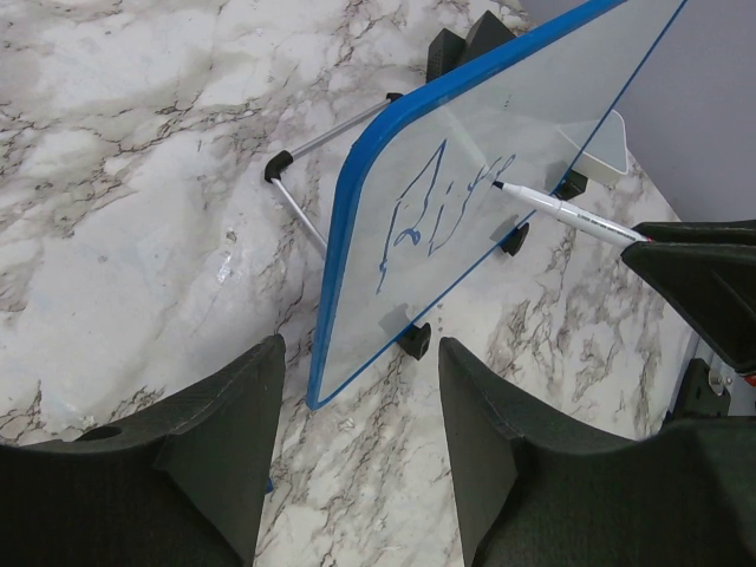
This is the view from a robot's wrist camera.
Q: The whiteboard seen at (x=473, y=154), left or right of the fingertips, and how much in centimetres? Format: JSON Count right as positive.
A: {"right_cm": 4.1}
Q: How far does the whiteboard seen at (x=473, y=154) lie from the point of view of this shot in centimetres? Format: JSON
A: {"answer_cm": 17.2}
